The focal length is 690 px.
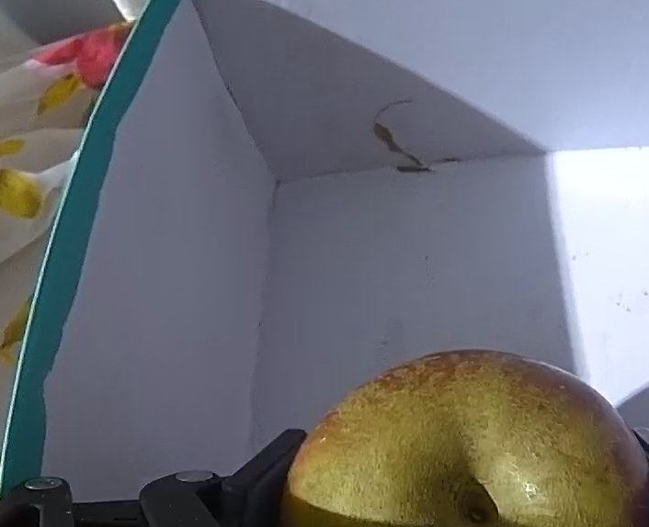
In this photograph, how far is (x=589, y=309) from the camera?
0.21 meters

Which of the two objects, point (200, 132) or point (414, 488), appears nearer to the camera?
point (414, 488)

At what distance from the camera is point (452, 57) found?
210 mm

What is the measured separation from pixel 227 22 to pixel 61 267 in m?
0.10

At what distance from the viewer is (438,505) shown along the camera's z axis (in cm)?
9.7

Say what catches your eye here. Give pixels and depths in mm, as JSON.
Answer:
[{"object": "red blush", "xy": [463, 487], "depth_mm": 98}]

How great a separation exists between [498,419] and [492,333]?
0.11 meters

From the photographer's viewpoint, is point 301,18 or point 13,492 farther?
point 301,18

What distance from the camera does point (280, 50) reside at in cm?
21.2

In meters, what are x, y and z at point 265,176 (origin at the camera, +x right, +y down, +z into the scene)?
(-0.023, -0.032, 0.257)

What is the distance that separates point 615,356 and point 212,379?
0.400ft

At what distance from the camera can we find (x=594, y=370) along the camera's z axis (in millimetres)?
196

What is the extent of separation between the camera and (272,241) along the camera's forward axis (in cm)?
25.5

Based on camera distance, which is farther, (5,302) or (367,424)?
(5,302)

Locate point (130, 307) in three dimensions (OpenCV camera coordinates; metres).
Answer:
(-0.046, 0.010, 0.159)

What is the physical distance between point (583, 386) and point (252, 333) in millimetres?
141

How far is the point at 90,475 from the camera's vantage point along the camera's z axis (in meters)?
0.13

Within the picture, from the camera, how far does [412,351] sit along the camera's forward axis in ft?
0.71
